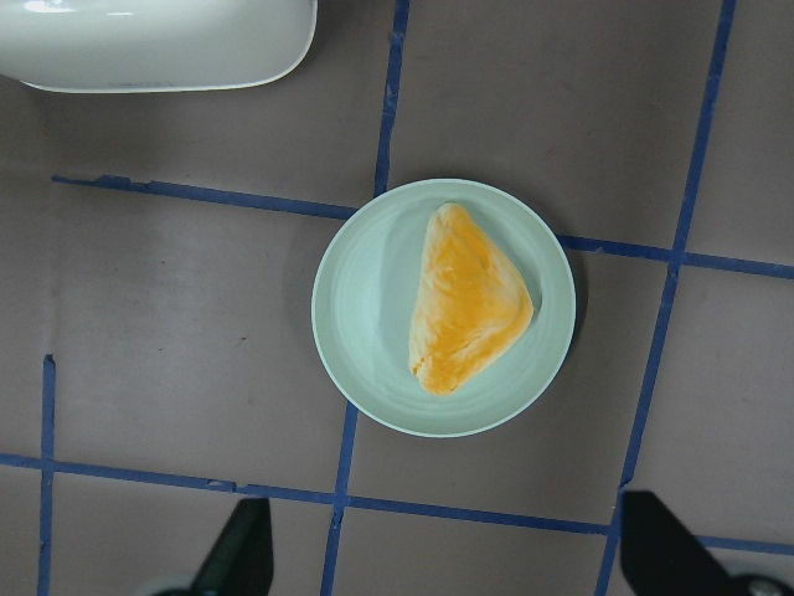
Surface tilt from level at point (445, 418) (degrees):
27°
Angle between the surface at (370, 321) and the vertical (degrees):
84°
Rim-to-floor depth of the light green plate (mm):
14 millimeters
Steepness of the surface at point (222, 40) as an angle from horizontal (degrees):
90°
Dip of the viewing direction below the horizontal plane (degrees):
80°
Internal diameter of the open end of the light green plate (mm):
189 millimeters
